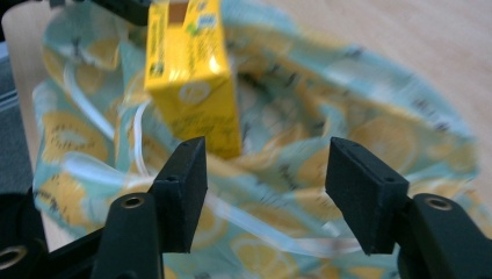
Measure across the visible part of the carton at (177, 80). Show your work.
Actual size ≈ 4.3 cm
Edges: (145, 84), (231, 75)
Size in the image = sqrt((231 - 145)^2 + (84 - 75)^2) = 86 px
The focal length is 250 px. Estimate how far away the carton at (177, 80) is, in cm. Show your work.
Distance from the camera = focal length * actual size / size in the image = 250 * 4.3 / 86 = 12.5 cm
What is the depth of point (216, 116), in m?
0.15
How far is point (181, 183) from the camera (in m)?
0.07
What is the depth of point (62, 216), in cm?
12.0
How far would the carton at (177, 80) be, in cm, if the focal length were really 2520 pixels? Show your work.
Distance from the camera = focal length * actual size / size in the image = 2520 * 4.3 / 86 = 126.0 cm
